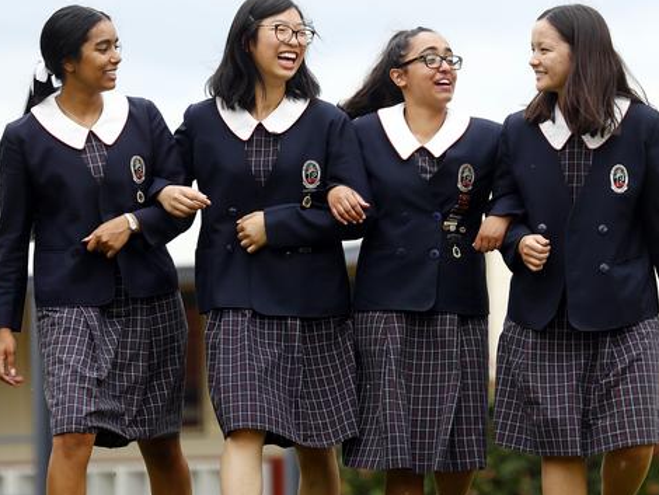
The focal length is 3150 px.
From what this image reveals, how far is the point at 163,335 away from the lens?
12.2 m

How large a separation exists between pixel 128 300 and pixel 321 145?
3.16 ft

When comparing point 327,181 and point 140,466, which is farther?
point 140,466

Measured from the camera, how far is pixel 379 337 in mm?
12166

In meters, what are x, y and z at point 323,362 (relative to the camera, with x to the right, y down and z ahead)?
(-0.02, 0.44, 12.11)

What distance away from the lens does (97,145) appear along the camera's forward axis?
12.1 m

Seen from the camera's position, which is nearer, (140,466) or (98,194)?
(98,194)

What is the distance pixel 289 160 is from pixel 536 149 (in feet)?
3.11

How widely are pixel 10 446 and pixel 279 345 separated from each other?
20.3 m

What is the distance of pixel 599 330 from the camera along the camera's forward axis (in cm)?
1173

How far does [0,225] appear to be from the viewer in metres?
12.2

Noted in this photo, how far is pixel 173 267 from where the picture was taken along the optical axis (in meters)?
12.5

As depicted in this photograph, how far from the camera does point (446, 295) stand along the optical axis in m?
12.2

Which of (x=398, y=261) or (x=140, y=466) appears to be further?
(x=140, y=466)

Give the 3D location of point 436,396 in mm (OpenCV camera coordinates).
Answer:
(417, 578, 12250)

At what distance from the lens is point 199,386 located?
31.6 m

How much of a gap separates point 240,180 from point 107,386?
95 cm

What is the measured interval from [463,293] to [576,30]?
1126 millimetres

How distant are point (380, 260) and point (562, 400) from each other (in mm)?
965

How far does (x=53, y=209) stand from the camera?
1206 cm

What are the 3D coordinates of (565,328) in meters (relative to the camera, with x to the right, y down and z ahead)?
(0.89, 0.31, 11.92)
